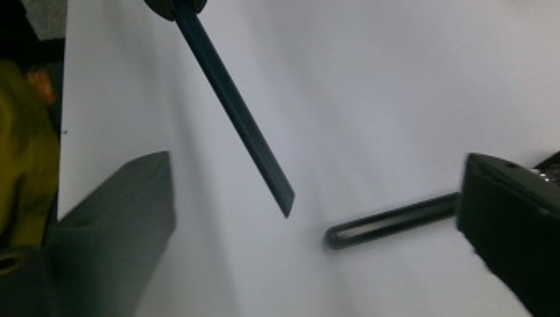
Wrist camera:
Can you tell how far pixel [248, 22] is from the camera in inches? 9 in
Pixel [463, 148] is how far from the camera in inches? 8 in
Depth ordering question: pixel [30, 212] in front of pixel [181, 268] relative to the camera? no
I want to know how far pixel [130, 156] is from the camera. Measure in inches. 8 in
